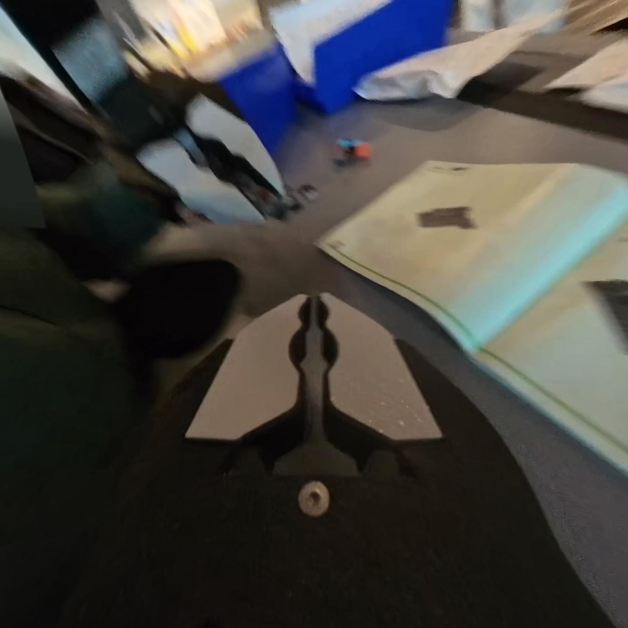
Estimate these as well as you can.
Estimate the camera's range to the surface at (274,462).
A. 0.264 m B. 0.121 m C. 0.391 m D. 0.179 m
D
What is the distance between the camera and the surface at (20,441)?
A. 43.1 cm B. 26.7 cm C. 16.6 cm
C
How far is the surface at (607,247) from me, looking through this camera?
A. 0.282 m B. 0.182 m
B
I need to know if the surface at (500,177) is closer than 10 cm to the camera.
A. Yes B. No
B
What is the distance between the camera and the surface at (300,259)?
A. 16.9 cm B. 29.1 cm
B
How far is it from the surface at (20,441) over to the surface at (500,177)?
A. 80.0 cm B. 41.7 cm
B
